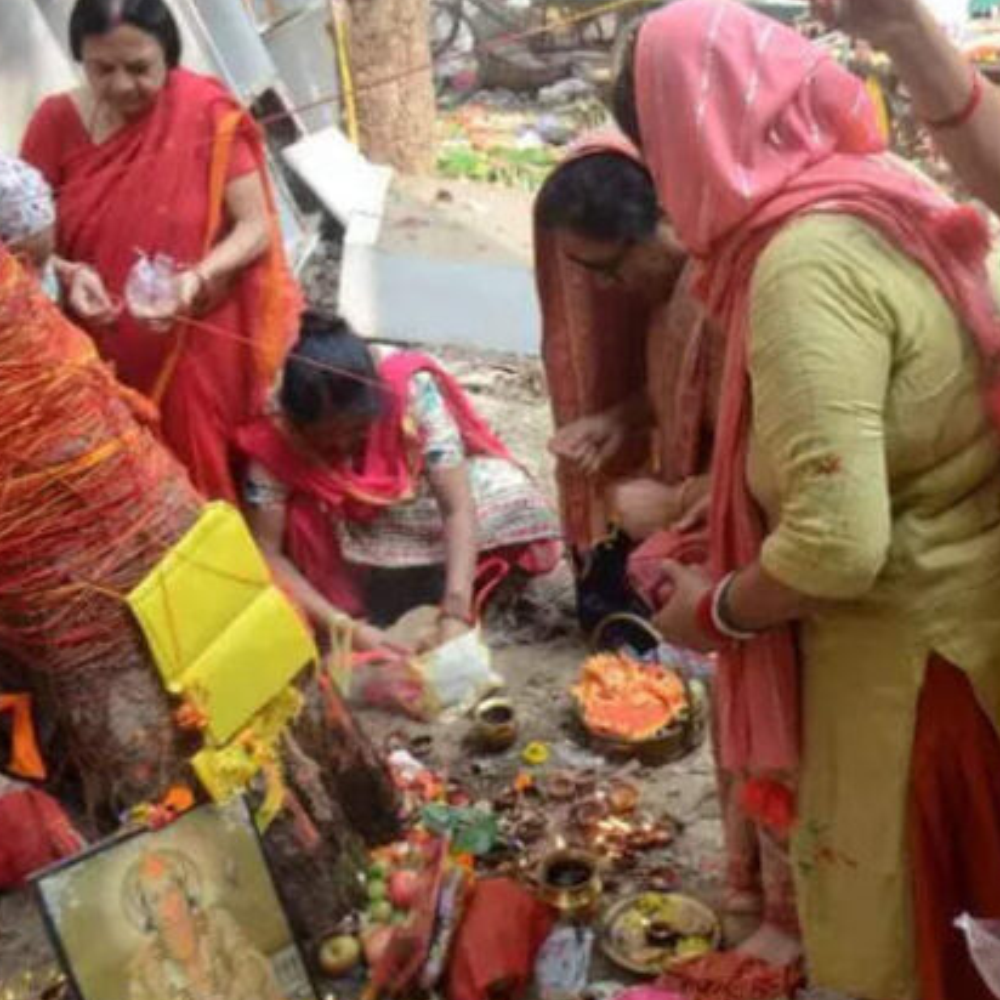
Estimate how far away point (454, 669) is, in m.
3.650
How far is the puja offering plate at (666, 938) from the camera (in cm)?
281.4
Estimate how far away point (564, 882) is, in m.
2.932
